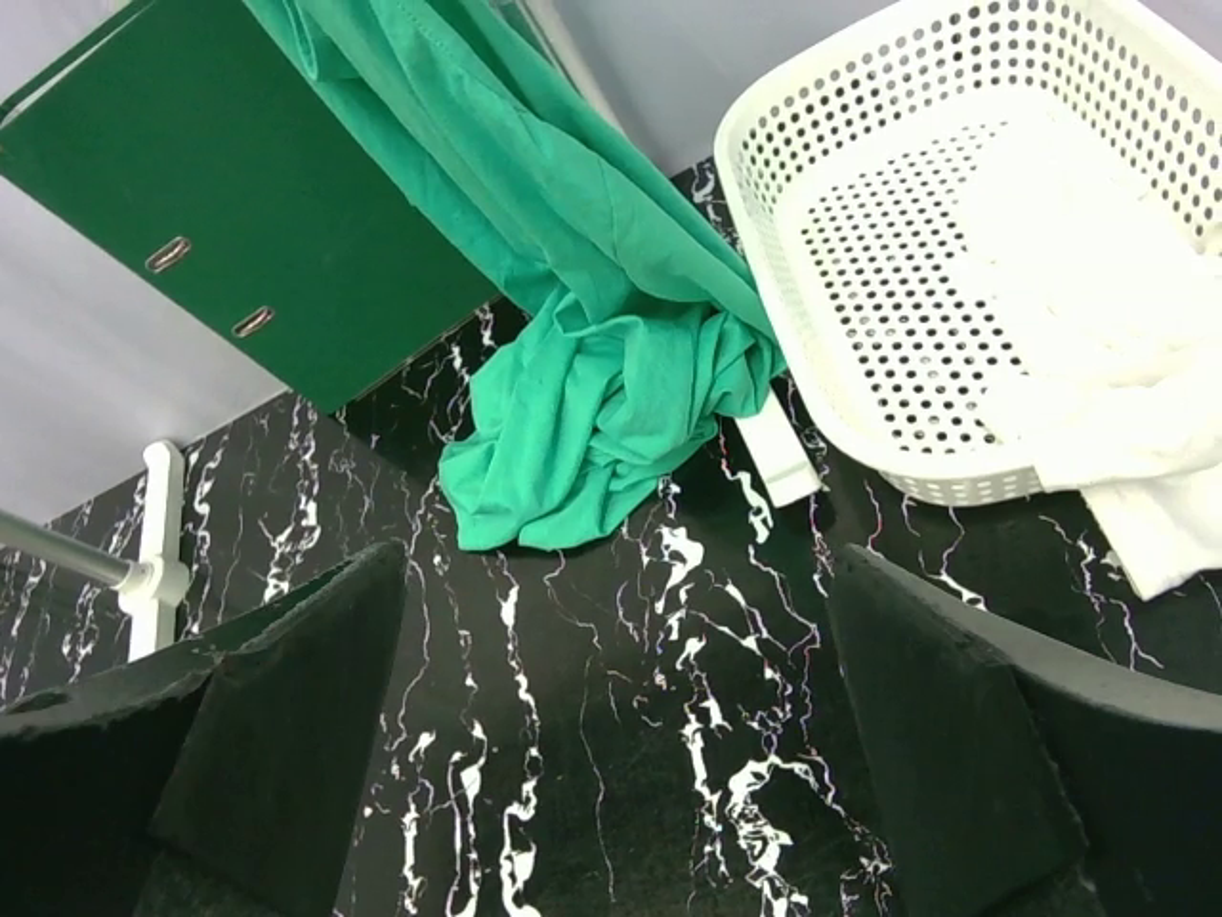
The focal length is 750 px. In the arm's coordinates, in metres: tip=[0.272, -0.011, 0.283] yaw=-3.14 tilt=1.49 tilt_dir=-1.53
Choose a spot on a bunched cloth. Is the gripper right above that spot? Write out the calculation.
Bunched cloth: at (592, 404)
Going straight down, the gripper lands at: (875, 804)
Error right in the image ≈ -0.121 m
Error up in the image ≈ 0.240 m
Image right, in the arm's axes = (cos(yaw), sin(yaw)) = (cos(-3.14), sin(-3.14)) = (-1.000, -0.002)
Image up, in the arm's axes = (-sin(yaw), cos(yaw)) = (0.002, -1.000)
Move = error right × image right + error up × image up = -0.121 × (-1.000, -0.002) + 0.240 × (0.002, -1.000) = (0.121, -0.240) m
Target = tip + move = (0.272, -0.011) + (0.121, -0.240) = (0.393, -0.251) m
Length of the move = √(0.121² + (-0.240)²) = 0.269 m
Lined up (within 0.02 m)? 0.269 ≥ 0.02, so no
